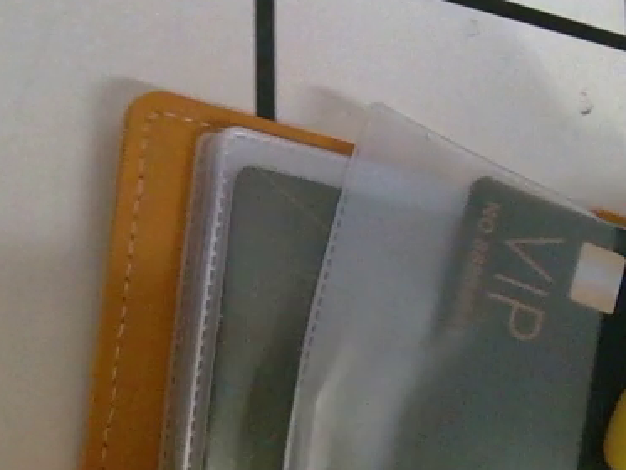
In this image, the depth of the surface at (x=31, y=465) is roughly 3.5 inches.
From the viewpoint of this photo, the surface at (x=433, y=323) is 4.3 inches away.
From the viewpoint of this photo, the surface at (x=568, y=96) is 6.1 inches away.
